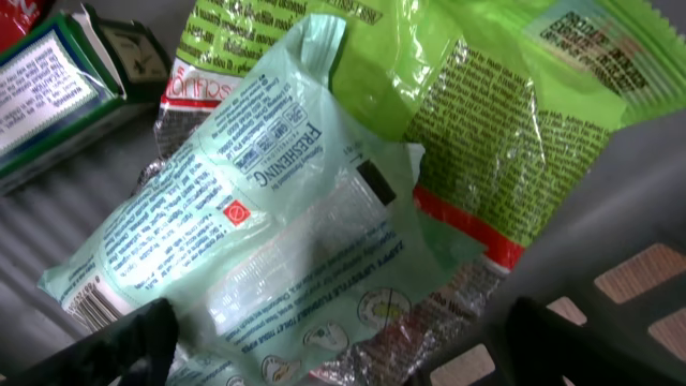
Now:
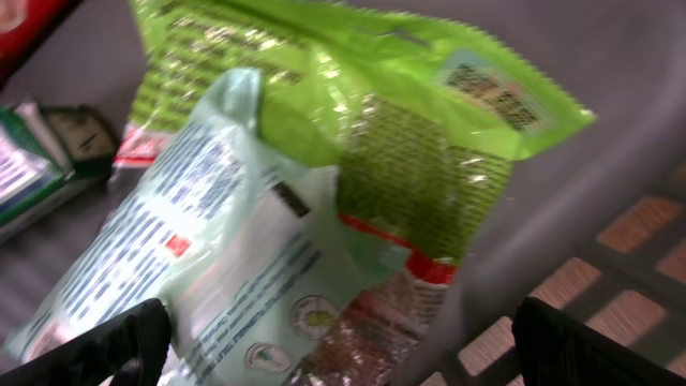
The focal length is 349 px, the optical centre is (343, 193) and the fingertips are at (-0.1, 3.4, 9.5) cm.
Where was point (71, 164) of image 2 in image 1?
[125, 86]
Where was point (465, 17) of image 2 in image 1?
out of view
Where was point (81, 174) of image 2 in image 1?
[134, 98]
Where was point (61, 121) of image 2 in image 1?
[116, 37]
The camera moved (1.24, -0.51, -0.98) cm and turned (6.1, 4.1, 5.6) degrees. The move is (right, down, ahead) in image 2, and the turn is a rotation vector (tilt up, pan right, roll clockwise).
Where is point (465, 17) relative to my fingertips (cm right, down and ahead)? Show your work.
Same point in image 1: out of view, so can't triangulate
Depth ≈ 13.3 cm
Right of the camera = (x - centre x) * depth / focal length = (465 - 343) * 13.3 / 349 = 4.6 cm
Down from the camera = (y - centre y) * depth / focal length = (17 - 193) * 13.3 / 349 = -6.7 cm
From the fingertips = (right, down, depth) - fingertips = (4.6, -6.7, 13.3) - (-0.1, 3.4, 9.5) = (4.7, -10.1, 3.8) cm
Would the fingertips close on that exact spot? no
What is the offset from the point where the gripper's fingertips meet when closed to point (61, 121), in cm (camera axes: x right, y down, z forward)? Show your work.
Same point in image 1: (116, 37)
Lens distortion: small
With the camera's turn undone = (116, 37) rotated by (-6.1, -4.1, -5.6) degrees = (76, 97)
Disparity in y = 97 - 121 = -24 px
Pixels from centre = 97 - 193 = -96 px
Depth = (focal length * move down - pixels from centre * move ahead) / disparity = (349 * (-0.51) - (-96) * (-0.98)) / (-24) = (-177.99 - 94.08) / (-24) = -272.07 / (-24) = 11.3 cm
Right of the camera ≈ -9.3 cm
Down from the camera ≈ -2.4 cm
From the fingertips = (right, down, depth) - fingertips = (-9.3, -2.4, 11.3) - (-0.1, 3.4, 9.5) = (-9.2, -5.8, 1.8) cm
Would the fingertips close on that exact spot? no
